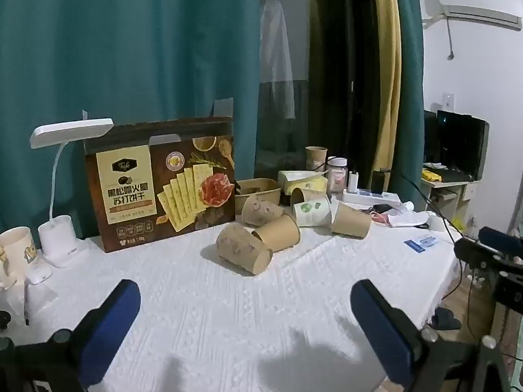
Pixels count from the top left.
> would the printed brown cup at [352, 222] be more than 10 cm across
no
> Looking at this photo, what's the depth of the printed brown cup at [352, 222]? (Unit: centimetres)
The printed brown cup at [352, 222] is at a depth of 51.4 cm.
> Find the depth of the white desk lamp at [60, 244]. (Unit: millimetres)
The white desk lamp at [60, 244] lies at roughly 428 mm from the camera.
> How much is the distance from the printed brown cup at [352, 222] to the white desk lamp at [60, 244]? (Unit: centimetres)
Taking depth into account, the printed brown cup at [352, 222] and the white desk lamp at [60, 244] are 63.9 cm apart.
